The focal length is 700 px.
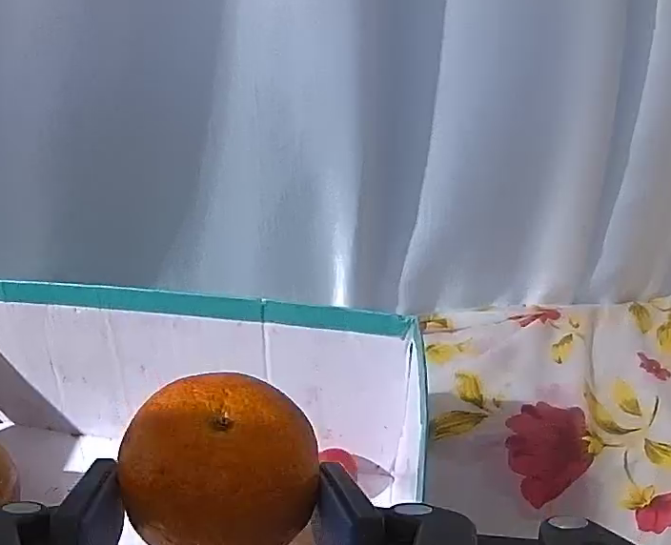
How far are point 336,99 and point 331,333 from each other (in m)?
0.15

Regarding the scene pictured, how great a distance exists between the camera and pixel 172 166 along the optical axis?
432 millimetres

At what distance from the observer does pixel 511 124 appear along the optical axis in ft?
1.52

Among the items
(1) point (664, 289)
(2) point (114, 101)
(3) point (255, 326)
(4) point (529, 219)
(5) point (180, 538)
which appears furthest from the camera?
(1) point (664, 289)

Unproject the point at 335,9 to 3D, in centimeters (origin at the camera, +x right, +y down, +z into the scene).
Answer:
(0.4, -15.3, 39.5)

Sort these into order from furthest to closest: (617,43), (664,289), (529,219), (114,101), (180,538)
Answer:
(664,289) > (529,219) > (617,43) > (114,101) > (180,538)

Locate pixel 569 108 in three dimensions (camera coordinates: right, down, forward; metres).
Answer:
(0.163, -0.112, 0.462)

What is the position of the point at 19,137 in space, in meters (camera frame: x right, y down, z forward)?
(-0.183, -0.082, 0.384)

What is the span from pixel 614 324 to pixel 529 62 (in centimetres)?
22.3

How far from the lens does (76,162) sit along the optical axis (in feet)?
1.34

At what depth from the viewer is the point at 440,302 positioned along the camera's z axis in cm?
53.1

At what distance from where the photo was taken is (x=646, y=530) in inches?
13.86

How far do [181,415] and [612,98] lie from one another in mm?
430

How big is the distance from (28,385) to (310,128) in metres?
0.23

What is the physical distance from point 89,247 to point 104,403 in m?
0.11

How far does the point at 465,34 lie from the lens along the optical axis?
0.43m

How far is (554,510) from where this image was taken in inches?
14.50

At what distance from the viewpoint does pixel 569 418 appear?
1.429 feet

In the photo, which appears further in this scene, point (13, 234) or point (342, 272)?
point (342, 272)

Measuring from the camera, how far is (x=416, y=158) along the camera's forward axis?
464 millimetres

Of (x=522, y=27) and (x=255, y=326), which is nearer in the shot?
(x=255, y=326)

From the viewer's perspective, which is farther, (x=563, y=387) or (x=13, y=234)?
(x=563, y=387)

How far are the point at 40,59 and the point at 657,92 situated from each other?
41.0 cm
